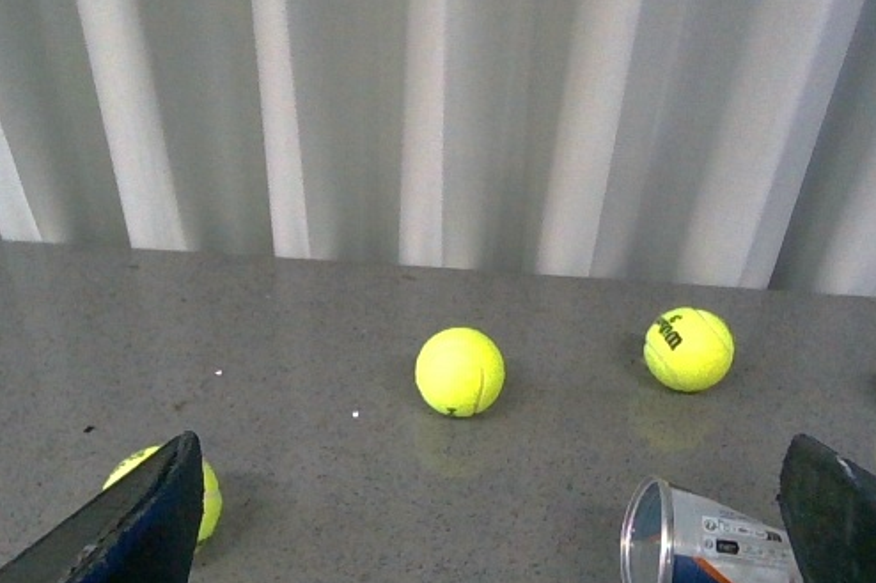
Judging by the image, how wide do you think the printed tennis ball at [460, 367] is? 6.7 centimetres
